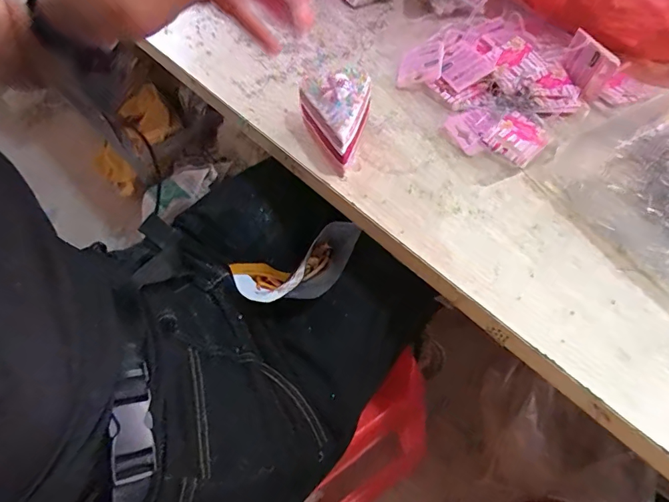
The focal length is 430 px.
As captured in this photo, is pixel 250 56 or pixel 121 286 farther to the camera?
pixel 250 56

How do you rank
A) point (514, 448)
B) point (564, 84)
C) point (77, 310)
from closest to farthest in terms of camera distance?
point (77, 310) → point (564, 84) → point (514, 448)

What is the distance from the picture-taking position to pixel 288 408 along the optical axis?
1.239 feet

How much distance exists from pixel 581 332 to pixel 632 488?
2.070ft

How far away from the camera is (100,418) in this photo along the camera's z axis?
0.931 ft

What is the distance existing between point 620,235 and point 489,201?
0.101m

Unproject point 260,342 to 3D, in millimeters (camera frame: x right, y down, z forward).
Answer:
(-69, 86, 403)

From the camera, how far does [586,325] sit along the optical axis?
297 mm

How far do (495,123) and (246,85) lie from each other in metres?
0.263

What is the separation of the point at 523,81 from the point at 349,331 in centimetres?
29.6

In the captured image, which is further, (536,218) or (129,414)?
(536,218)

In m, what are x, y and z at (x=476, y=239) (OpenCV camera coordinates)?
(0.113, -0.009, 0.343)

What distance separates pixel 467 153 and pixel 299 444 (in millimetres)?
301

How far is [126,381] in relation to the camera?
0.308 m

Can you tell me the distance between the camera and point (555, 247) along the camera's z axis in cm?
33.3

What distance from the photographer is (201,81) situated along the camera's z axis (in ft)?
1.562

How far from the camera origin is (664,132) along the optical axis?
392 millimetres

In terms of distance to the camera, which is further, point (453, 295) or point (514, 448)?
point (514, 448)

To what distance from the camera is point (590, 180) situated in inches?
14.39

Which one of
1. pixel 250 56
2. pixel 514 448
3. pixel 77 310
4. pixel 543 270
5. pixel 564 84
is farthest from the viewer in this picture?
pixel 514 448

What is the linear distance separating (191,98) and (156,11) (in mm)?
1317

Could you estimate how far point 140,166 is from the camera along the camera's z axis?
4.037ft

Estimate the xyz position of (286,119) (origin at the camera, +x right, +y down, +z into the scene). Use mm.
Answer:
(-48, -133, 434)
